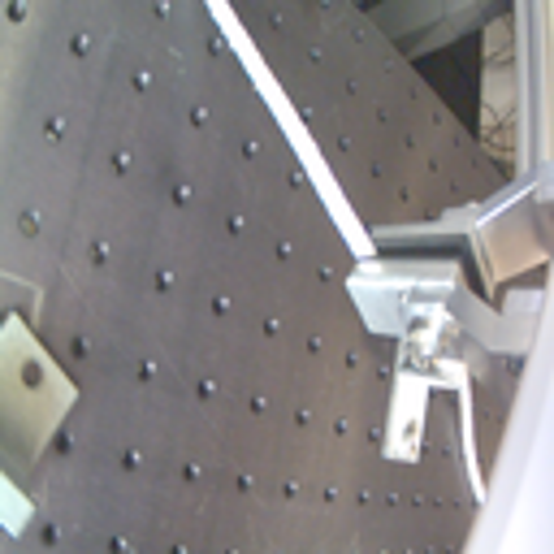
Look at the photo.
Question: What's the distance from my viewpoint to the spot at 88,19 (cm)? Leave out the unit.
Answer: 15.0

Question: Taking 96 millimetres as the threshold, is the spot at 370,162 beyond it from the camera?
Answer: yes

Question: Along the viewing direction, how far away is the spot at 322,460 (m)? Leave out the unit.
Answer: 0.212

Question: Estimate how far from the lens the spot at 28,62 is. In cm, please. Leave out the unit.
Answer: 13.7

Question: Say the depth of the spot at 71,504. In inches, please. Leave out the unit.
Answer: 5.6

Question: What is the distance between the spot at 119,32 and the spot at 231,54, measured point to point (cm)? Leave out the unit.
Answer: 4.9

